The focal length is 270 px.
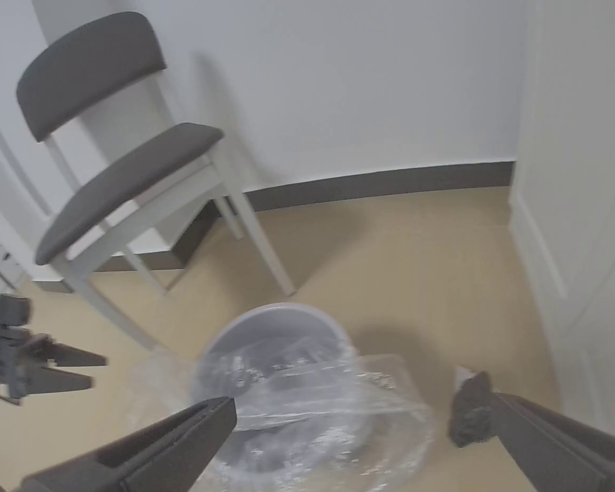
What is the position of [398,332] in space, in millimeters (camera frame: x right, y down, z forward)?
(189, 183, 539)

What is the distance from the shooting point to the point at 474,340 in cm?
46.2

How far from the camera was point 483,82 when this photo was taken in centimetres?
57.6

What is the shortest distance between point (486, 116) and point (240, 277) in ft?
2.850

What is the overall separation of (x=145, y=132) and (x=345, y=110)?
0.655m

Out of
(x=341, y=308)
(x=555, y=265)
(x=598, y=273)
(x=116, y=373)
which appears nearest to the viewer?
(x=598, y=273)

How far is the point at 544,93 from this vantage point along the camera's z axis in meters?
0.326

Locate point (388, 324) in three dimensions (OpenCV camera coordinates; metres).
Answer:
(0.172, 0.170, 0.561)

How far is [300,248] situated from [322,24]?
2.058 feet

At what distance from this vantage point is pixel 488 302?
50.7cm

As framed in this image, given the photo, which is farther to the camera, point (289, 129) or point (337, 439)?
point (289, 129)

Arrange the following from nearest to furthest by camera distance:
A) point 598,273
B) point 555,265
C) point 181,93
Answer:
1. point 598,273
2. point 555,265
3. point 181,93

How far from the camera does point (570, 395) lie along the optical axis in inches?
10.62

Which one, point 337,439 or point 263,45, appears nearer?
point 337,439

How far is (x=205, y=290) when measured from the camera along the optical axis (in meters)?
0.854

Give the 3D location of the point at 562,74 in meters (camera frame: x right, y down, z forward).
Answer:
(0.361, -0.268, 0.259)

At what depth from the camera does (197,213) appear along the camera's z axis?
3.481 ft

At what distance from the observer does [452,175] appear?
0.786m

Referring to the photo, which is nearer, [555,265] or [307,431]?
[307,431]

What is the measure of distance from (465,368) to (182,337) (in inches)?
28.52

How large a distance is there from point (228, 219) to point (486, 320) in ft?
2.735

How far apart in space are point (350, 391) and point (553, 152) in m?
0.480

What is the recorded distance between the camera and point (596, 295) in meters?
0.229
